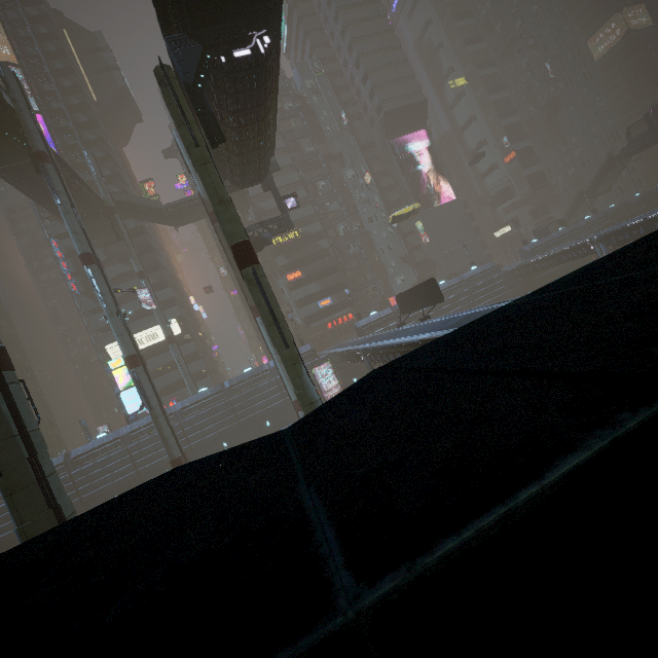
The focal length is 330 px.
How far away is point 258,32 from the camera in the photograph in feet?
52.7

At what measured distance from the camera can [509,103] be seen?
7325cm

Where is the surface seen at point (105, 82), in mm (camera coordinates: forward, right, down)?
(55406, -37659, -41468)

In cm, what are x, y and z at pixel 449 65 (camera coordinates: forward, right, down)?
(7425, 2726, -5952)

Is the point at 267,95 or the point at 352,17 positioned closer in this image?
the point at 267,95

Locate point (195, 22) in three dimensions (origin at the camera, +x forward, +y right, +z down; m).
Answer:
(14.45, -5.85, -13.48)

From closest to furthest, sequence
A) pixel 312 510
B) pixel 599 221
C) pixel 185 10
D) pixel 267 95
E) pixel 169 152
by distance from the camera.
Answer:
pixel 312 510, pixel 185 10, pixel 267 95, pixel 599 221, pixel 169 152

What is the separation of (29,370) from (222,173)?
2165 inches

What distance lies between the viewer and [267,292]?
1347 centimetres

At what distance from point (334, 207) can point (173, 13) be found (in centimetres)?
4532

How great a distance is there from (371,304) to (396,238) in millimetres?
13382

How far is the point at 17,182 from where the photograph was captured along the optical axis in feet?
110

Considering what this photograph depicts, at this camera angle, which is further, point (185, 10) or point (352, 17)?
point (352, 17)

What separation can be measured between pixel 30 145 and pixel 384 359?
3309 cm

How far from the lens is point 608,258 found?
1.76 metres

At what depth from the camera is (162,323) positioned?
136ft

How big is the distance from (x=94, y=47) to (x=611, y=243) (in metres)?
82.4

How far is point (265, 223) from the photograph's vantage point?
101 feet

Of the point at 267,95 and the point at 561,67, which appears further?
the point at 561,67

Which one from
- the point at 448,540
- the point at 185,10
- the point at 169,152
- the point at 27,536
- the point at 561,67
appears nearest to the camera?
the point at 448,540

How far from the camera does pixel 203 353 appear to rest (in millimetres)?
54219

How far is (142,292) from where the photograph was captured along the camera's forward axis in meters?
50.9

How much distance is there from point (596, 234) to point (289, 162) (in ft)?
143
